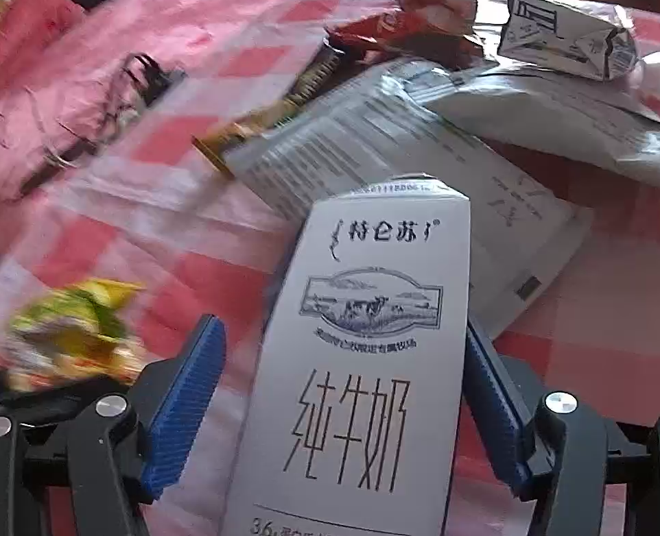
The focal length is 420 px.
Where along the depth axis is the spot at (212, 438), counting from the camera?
Roughly 142 mm from the viewpoint.
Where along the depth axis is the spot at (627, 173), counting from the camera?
Roughly 126 mm from the viewpoint.
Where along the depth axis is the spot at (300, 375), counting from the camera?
Roughly 104 mm from the viewpoint.
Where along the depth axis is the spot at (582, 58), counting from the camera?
Roughly 139 mm from the viewpoint.
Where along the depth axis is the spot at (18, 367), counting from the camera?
Roughly 126 mm from the viewpoint.
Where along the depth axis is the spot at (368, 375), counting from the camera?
Roughly 100 mm from the viewpoint.
